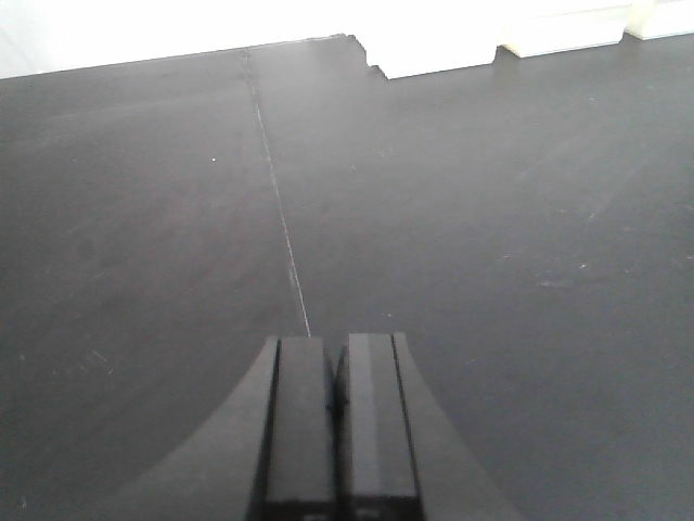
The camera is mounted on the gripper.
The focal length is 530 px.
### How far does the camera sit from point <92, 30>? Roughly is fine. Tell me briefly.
The camera is 72 cm from point <92, 30>.

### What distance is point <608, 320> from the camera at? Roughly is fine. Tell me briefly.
Roughly 30 cm from the viewpoint.

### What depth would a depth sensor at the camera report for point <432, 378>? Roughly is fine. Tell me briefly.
Its depth is about 28 cm.

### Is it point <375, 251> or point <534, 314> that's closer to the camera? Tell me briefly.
That's point <534, 314>.

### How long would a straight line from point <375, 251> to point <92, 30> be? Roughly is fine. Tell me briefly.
Somewhere around 57 cm.

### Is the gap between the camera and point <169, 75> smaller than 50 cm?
No

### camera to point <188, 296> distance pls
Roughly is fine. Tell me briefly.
Estimated at 34 cm.

